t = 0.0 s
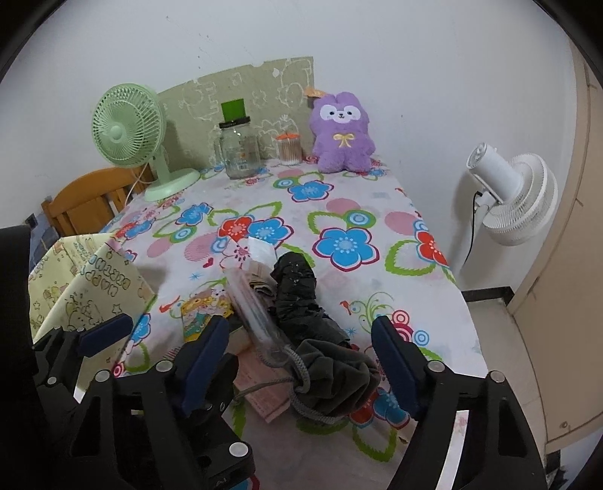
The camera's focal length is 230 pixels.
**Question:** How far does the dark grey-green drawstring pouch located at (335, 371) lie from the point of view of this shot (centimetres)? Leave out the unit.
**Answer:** 11.6

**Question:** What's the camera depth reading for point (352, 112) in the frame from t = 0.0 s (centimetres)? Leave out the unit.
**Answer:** 44.0

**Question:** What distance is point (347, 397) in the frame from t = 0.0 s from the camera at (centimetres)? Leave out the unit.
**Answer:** 11.5

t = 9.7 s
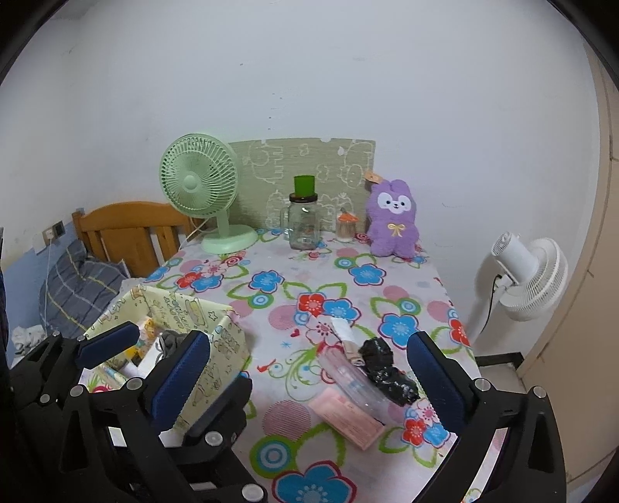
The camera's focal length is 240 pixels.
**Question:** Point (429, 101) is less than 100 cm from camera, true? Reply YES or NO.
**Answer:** YES

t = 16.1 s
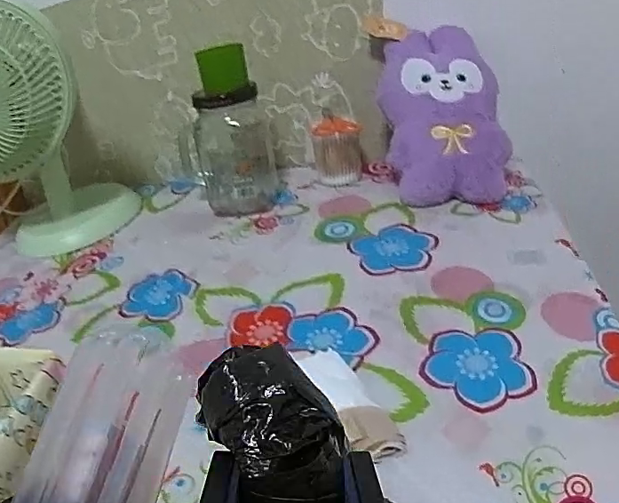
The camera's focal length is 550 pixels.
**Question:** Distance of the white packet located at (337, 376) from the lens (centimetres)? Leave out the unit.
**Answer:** 34.8

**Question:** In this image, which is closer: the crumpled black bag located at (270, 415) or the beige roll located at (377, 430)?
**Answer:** crumpled black bag

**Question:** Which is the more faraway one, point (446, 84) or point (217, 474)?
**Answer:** point (446, 84)

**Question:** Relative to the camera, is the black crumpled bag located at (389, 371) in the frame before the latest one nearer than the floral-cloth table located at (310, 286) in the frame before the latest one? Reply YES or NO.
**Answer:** YES

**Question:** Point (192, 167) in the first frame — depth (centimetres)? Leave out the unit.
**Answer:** 63.7

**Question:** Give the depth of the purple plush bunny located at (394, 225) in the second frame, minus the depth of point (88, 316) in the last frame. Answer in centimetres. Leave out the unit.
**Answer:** 8.6

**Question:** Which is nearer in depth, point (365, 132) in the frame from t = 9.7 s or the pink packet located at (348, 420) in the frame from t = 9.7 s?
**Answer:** pink packet located at (348, 420) in the frame from t = 9.7 s

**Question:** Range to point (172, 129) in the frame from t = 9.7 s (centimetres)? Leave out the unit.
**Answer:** 62.6

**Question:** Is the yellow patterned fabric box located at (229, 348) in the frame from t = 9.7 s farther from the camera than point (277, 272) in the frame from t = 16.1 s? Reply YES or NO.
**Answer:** NO

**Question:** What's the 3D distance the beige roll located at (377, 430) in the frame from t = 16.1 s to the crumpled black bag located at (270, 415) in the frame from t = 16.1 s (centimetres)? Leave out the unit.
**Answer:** 21.3

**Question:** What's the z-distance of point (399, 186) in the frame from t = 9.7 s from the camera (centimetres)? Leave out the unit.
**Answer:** 60.5

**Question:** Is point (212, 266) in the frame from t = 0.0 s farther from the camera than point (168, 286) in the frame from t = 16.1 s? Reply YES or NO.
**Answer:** NO

